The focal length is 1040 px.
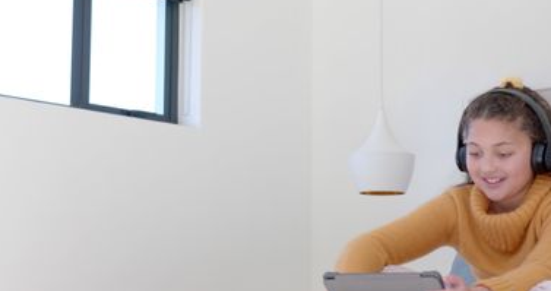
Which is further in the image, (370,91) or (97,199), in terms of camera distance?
(370,91)

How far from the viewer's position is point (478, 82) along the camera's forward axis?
376 cm

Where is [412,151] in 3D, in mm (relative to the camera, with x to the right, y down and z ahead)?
(521, 22, 3947)

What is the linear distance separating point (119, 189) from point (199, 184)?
14.9 inches

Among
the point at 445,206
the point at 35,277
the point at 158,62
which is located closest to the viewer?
the point at 445,206

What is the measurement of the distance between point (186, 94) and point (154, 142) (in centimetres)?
33

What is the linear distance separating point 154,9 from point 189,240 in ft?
2.93

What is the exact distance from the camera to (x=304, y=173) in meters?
4.25

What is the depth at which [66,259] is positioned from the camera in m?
3.33

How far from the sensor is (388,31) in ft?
13.4

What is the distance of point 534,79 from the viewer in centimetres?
361

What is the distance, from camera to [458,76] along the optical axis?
383cm

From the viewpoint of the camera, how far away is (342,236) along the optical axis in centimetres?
413

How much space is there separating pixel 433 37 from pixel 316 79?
1.92 ft

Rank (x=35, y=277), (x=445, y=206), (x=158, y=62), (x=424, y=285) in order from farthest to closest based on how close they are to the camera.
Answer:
1. (x=158, y=62)
2. (x=35, y=277)
3. (x=445, y=206)
4. (x=424, y=285)

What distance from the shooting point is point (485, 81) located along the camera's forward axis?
12.3 ft

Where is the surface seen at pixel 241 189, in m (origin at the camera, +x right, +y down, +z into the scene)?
(-0.13, 0.17, 3.97)

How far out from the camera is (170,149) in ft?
12.2

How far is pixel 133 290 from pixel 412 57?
54.4 inches

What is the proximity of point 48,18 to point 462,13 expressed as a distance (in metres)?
1.51

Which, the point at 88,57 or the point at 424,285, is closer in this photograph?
the point at 424,285

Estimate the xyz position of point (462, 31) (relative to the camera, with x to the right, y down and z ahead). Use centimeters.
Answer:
(69, -42, 385)

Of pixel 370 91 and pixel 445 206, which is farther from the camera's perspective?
pixel 370 91
